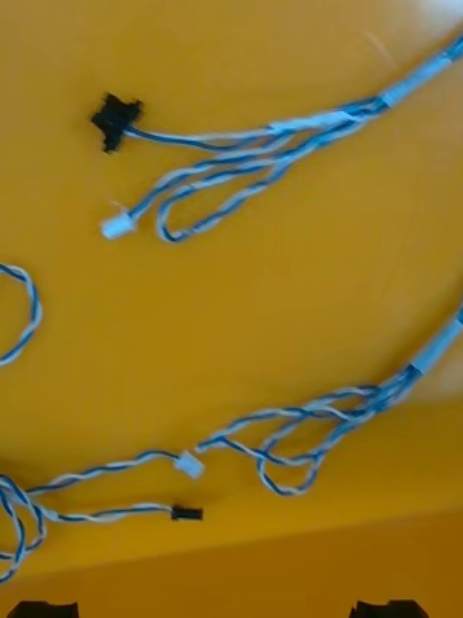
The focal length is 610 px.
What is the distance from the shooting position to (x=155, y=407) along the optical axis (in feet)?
0.621

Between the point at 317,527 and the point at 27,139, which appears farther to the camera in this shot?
the point at 317,527

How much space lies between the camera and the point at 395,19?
15.9 centimetres

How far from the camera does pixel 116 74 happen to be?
15.6cm

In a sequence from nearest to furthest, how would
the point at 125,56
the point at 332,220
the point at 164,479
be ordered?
the point at 125,56 < the point at 332,220 < the point at 164,479

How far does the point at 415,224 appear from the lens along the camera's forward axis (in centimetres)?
17.9

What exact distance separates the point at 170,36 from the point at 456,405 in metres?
0.144

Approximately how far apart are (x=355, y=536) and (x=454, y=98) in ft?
0.481

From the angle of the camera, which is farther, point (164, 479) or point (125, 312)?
point (164, 479)

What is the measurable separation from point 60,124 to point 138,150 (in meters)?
0.021

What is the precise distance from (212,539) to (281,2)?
168 millimetres

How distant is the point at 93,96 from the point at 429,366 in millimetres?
126

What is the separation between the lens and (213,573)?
204 millimetres

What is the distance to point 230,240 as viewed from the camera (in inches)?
6.83

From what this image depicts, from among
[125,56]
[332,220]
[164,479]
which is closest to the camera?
[125,56]

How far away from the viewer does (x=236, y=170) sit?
0.166 metres

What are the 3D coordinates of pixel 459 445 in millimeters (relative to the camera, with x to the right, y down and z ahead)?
(78, 47, 209)

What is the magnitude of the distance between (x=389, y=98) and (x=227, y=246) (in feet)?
0.190

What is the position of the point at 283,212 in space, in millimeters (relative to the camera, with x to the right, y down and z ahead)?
(14, -27, 172)

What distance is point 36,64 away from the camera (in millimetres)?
152

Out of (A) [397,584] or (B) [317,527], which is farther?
(B) [317,527]

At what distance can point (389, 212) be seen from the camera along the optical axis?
0.176 meters

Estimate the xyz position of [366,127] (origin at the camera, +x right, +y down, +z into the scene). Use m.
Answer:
(0.037, -0.049, 0.167)
